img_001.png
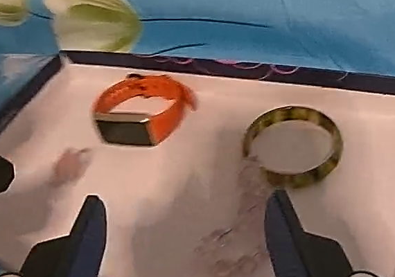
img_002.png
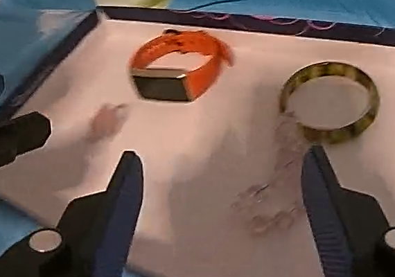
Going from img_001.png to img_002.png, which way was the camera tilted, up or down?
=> Down
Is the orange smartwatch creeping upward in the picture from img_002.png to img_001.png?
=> No
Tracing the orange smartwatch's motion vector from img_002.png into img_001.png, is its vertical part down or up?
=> Down
